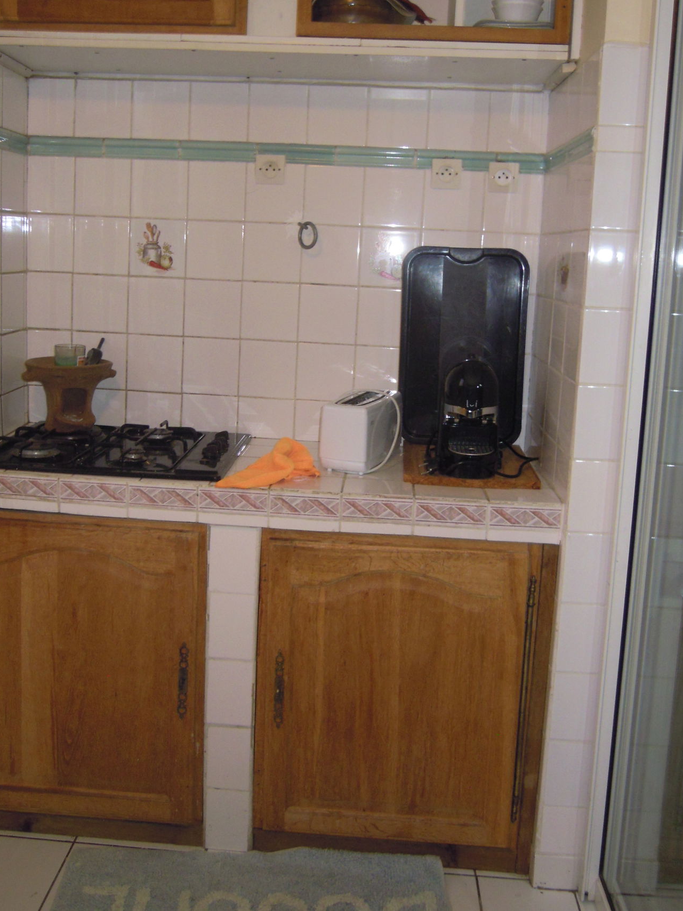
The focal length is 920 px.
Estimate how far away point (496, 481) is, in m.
2.22
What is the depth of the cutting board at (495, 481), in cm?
223.1
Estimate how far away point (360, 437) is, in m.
2.19
